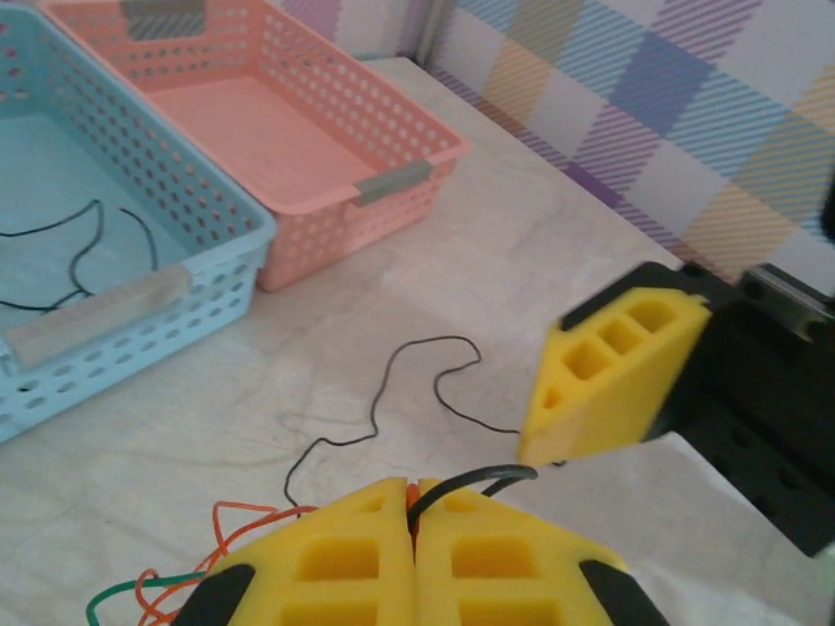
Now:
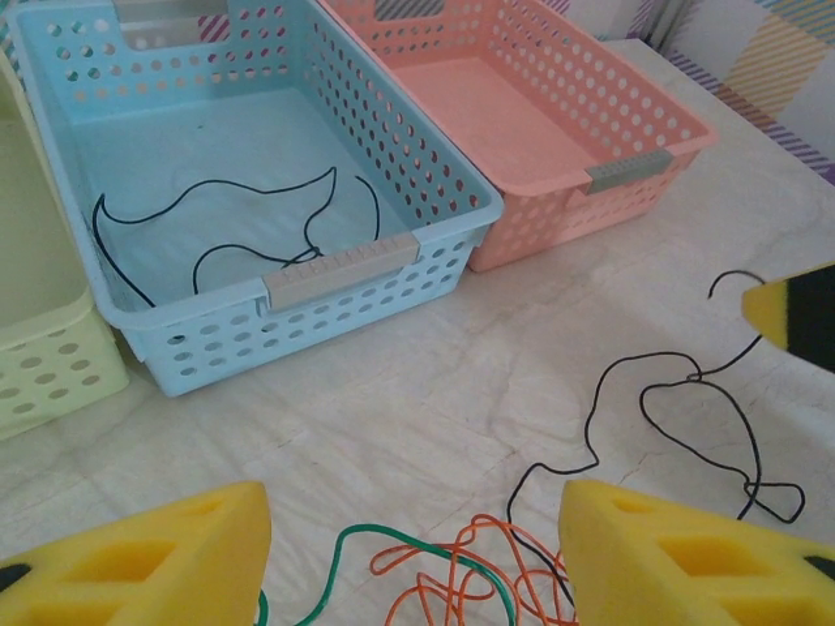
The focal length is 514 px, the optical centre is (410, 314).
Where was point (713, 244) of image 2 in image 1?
[483, 238]
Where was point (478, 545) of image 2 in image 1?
hidden
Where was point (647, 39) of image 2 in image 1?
[414, 57]
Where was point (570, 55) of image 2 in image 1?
[337, 75]
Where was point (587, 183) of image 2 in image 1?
[357, 196]
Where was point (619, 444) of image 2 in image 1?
[420, 430]
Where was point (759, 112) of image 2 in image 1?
[512, 120]
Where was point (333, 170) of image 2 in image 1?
[96, 203]
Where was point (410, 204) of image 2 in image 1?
[190, 232]
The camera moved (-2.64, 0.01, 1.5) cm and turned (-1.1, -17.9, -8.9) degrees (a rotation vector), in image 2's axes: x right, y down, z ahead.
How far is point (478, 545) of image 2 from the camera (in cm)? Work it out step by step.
In image 1: hidden, so can't triangulate
Depth by eye: about 25.5 cm
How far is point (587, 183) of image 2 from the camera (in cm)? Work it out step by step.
In image 1: (357, 196)
Lens distortion: small
Without the rotation = (357, 196) rotated by (1.1, 17.9, 8.9) degrees = (539, 189)
Disparity in x = 539 - 587 = -48 px
Pixels from centre = 539 - 410 = 129 px
Depth = (focal length * move right - pixels from centre * move ahead) / disparity = (514 * (-2.64) - 129 * 1.5) / (-48) = (-1356.96 - 193.5) / (-48) = -1550.46 / (-48) = 32.3 cm
